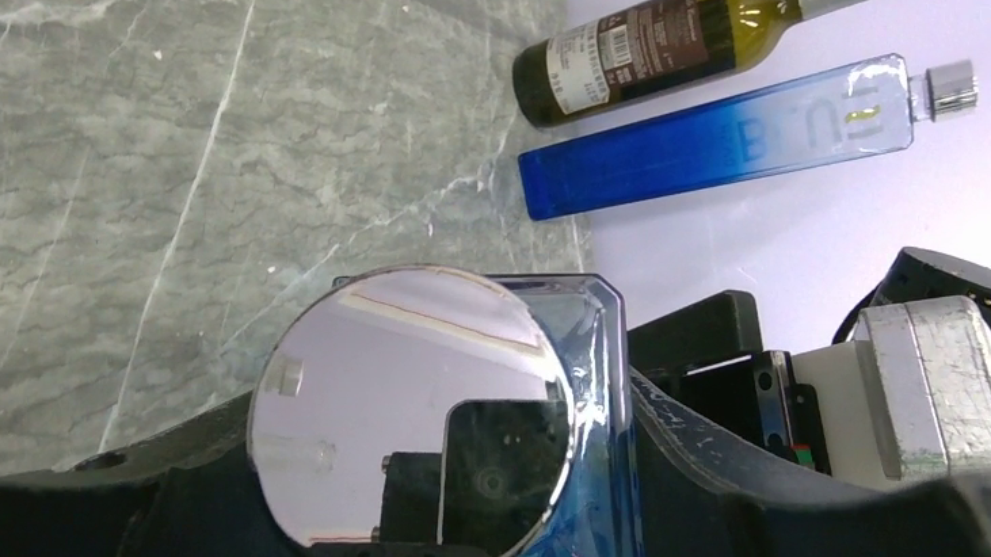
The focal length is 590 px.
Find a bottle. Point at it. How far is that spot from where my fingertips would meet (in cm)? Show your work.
Where the fingertips would meet: at (470, 358), depth ≈ 14.9 cm
Bottle: at (828, 117), depth ≈ 38.0 cm
Forward = object depth - fingertip depth = 38.0 - 14.9 = 23.1 cm
Right of the fingertips ≈ 22.5 cm
Down from the fingertips ≈ -13.0 cm
Distance = √(forward² + right² + down²) = √(23.1² + 22.5² + (-13.0)²) = 34.8 cm
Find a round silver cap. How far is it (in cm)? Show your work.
Position in the image: (953, 86)
Opposite edges: (948, 65), (956, 114)
Span in the image = √((956 - 948)² + (114 - 65)²) = 50 px
Real span ≈ 3.0 cm
Depth = focal length × real span / span in the image = 590 × 3.0 / 50 = 35.4 cm
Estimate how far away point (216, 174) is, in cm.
27.4
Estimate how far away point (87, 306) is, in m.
0.224
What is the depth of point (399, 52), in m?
0.391
